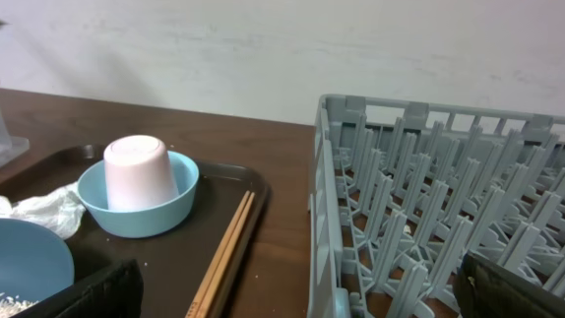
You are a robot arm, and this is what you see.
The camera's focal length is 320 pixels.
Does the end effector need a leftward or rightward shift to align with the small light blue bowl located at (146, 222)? Left, no doubt.
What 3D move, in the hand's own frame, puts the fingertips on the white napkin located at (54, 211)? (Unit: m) Measured from the fingertips in the end effector's frame, the white napkin located at (54, 211) lies 0.243 meters to the left, 0.103 meters down and 0.199 meters forward.
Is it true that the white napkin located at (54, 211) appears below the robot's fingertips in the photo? No.
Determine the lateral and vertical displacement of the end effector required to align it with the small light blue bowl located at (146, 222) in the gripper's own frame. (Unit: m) Go 0.145 meters to the left and 0.107 meters down.
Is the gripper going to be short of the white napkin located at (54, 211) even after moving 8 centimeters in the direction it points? yes
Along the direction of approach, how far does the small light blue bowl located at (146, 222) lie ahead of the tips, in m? It's 0.187 meters.
